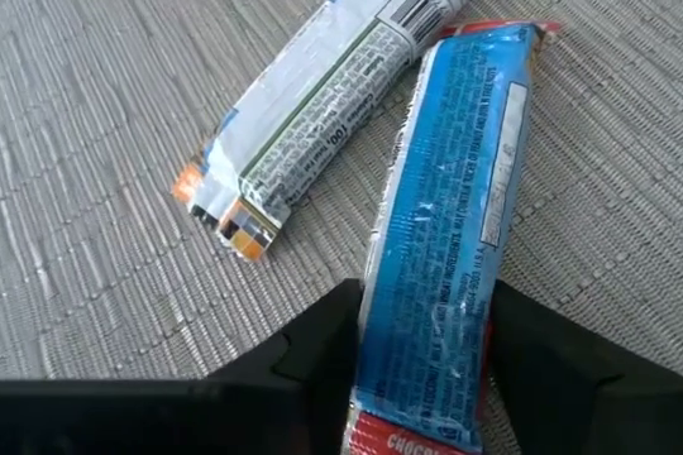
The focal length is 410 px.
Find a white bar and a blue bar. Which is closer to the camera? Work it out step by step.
White bar: pixel (320, 114), depth ≈ 12.6 cm
Blue bar: pixel (447, 285), depth ≈ 8.8 cm
Compare the depths: 8.8 < 12.6
Closer to the camera: blue bar
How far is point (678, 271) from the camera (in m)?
0.10
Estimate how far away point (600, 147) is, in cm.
11.1
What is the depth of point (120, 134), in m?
0.13
